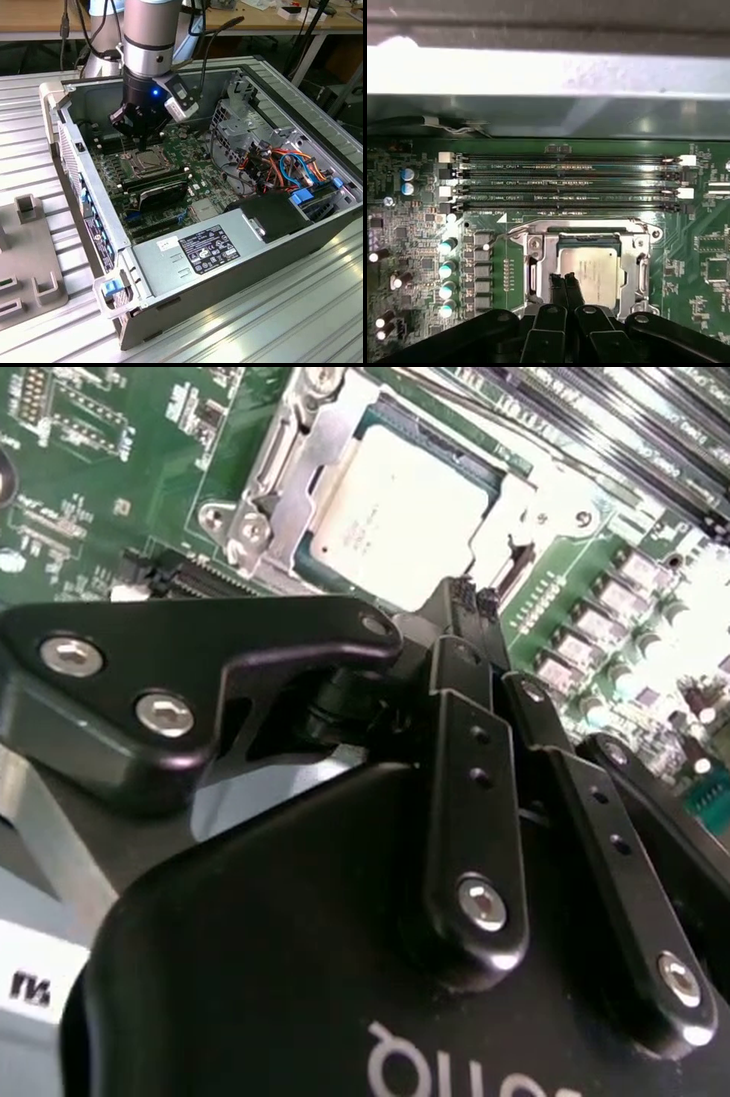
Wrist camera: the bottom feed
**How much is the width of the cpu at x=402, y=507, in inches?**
1.7

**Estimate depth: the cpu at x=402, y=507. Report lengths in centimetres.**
17.1

